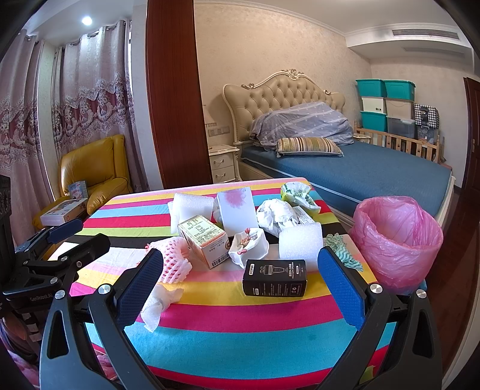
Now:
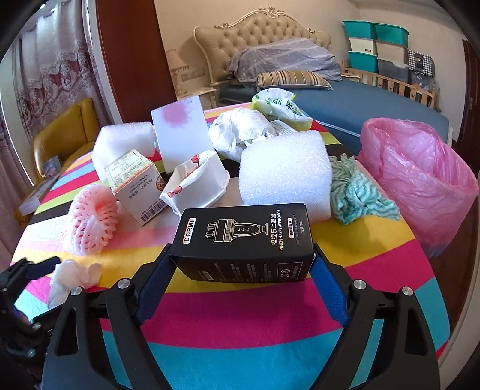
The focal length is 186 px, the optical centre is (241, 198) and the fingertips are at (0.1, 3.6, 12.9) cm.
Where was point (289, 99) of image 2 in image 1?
[307, 192]
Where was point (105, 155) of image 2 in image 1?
[178, 214]
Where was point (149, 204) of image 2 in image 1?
[218, 256]
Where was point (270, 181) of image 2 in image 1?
[294, 250]
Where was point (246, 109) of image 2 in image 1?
[280, 201]
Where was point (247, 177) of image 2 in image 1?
[283, 247]
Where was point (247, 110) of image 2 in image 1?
[281, 202]
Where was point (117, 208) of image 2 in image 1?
[189, 254]
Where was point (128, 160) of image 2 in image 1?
[201, 224]
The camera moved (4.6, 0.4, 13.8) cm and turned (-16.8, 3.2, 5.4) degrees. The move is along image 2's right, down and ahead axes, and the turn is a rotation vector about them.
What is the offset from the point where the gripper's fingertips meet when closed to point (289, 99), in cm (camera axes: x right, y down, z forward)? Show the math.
In image 1: (307, 192)
Lens distortion: too large to triangulate
Depth by eye ≈ 23.2 cm
Right of the camera ≈ 7.0 cm
Down from the camera ≈ -14.3 cm
From the fingertips = (right, down, depth) − fingertips = (7.0, -14.3, 23.2) − (0.1, 3.6, 12.9) = (6.9, -17.9, 10.3) cm
Between the fingers? no
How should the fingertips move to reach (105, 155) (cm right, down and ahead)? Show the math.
In image 1: (178, 214)
Lens distortion: too large to triangulate
Depth by eye ≈ 20.1 cm
Right of the camera ≈ -18.8 cm
Down from the camera ≈ -6.0 cm
From the fingertips = (right, down, depth) − fingertips = (-18.8, -6.0, 20.1) − (0.1, 3.6, 12.9) = (-18.9, -9.6, 7.2) cm
Between the fingers? no
